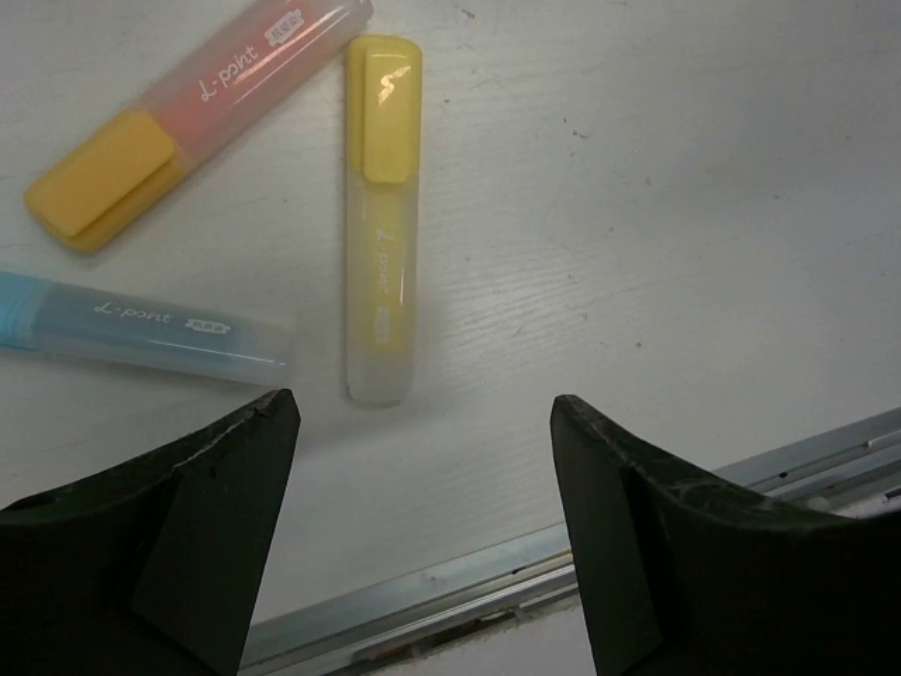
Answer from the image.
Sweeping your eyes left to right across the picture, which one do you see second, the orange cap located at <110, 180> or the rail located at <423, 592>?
the rail
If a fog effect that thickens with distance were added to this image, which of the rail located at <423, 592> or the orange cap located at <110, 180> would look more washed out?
the rail
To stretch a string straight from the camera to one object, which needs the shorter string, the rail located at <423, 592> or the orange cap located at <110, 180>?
the orange cap
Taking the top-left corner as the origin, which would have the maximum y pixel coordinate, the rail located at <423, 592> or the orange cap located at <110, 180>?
the rail
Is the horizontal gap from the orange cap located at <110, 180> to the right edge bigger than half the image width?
yes
